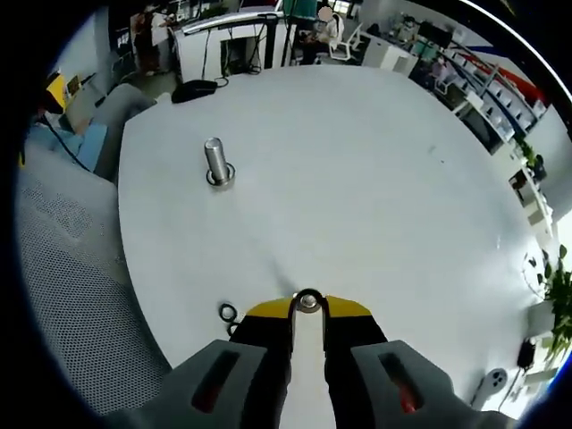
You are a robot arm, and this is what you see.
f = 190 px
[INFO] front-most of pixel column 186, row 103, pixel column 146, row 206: Pixel column 146, row 206.
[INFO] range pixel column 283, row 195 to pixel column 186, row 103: 0.322 meters.
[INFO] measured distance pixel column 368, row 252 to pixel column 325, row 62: 3.249 meters.
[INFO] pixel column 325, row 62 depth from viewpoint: 2.269 meters.
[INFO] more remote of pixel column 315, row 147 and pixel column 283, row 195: Pixel column 315, row 147.
